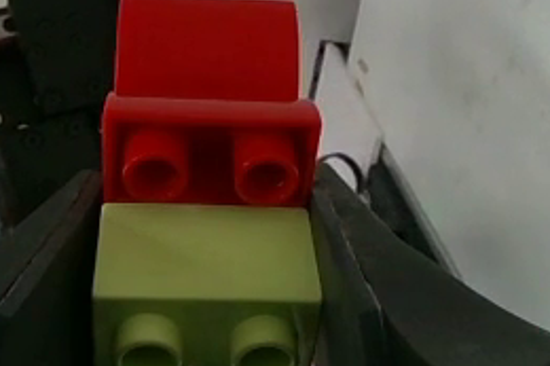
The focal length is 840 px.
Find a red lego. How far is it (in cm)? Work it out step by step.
Location: (172, 151)
Opposite edges: (105, 147), (317, 154)
Apparent span = √((317 - 105)² + (154 - 147)²) = 212 px
Real span ≈ 3.2 cm
Depth = focal length × real span / apparent span = 840 × 3.2 / 212 = 12.7 cm
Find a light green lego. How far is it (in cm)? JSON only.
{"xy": [204, 288], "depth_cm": 11.3}
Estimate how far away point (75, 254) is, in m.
0.11
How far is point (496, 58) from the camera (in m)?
0.46
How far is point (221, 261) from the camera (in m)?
0.12
